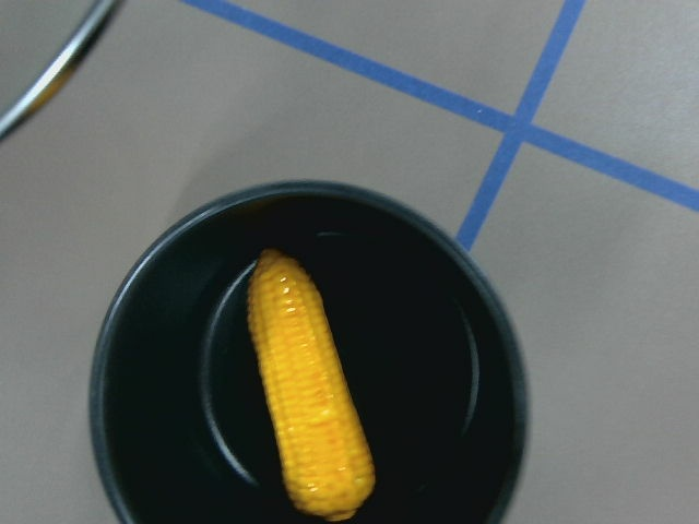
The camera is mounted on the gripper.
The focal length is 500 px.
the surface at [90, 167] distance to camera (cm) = 30.4
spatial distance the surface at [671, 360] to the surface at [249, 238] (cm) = 22.0
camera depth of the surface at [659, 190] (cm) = 25.6
